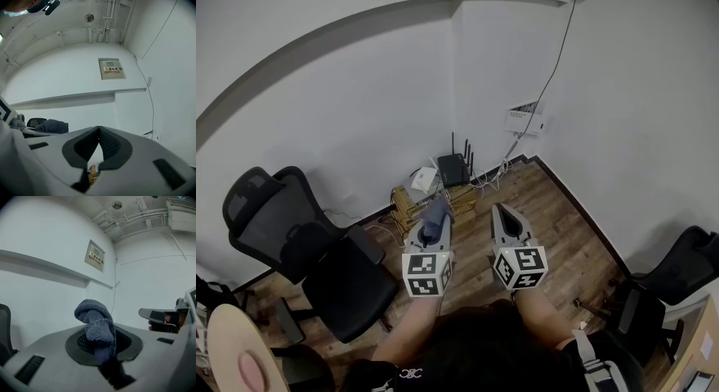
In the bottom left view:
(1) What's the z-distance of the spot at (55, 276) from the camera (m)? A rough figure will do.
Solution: 0.63
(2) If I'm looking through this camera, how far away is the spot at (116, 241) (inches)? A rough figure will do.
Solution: 54
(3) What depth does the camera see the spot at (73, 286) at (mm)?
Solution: 820
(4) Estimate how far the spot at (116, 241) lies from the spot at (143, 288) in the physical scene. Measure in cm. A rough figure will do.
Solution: 166
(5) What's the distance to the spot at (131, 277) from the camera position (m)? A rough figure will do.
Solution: 1.15
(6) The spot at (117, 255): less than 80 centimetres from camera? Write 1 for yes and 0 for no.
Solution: 0
